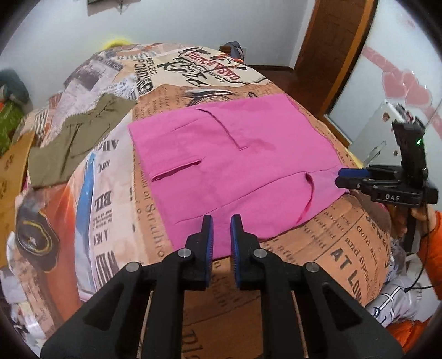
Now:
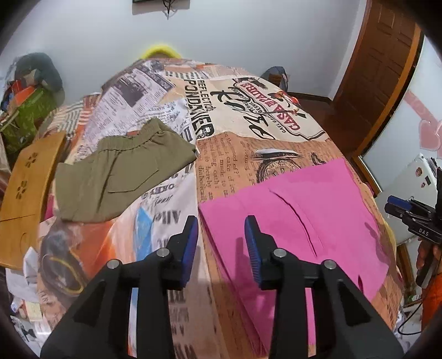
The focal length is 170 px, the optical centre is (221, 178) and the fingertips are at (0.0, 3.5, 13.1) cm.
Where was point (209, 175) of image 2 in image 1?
[144, 113]
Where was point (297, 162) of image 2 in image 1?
[231, 97]
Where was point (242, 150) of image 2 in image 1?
[173, 92]
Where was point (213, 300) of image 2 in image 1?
[133, 197]
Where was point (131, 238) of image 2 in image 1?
[82, 177]
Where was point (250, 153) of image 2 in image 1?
[181, 93]
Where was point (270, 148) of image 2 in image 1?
[201, 88]
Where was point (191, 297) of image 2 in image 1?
[116, 198]
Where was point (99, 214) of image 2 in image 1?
[62, 176]
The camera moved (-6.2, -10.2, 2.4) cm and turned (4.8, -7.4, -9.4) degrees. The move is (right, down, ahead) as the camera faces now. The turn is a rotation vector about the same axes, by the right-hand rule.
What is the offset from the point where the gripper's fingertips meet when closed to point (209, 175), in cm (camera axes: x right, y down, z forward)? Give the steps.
Match in image 1: (144, 113)
Lens distortion: too large to triangulate
Estimated depth ≈ 24.9 cm
Right of the camera = (x - centre x) × depth / focal length = (209 - 221) × 24.9 / 170 = -1.8 cm
Down from the camera = (y - centre y) × depth / focal length = (175 - 178) × 24.9 / 170 = -0.4 cm
Offset = (right, down, depth) - fingertips = (-1.8, -0.4, 24.9) - (0.0, 3.5, 13.1) = (-1.8, -3.9, 11.8) cm
Between the fingers? no
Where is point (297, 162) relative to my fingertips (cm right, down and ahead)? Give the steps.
Match in image 1: (231, 97)
Lens distortion: too large to triangulate
Estimated depth ≈ 31.6 cm
Right of the camera ≈ 15.1 cm
Down from the camera ≈ -3.1 cm
Offset = (right, down, depth) - fingertips = (15.1, -3.1, 31.6) - (0.0, 3.5, 13.1) = (15.1, -6.6, 18.5) cm
Between the fingers? no
